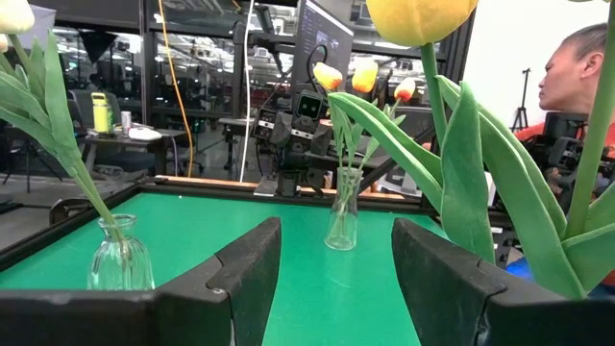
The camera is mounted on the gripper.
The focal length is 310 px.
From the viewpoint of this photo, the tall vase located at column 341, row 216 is 56.7 cm away.
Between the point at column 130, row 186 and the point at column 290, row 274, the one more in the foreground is the point at column 290, row 274.
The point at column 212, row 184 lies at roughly 85.9 cm from the camera.
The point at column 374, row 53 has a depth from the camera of 352.8 cm.
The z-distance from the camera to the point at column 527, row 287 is 6.1 cm.
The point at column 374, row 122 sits 13.3 cm from the camera.
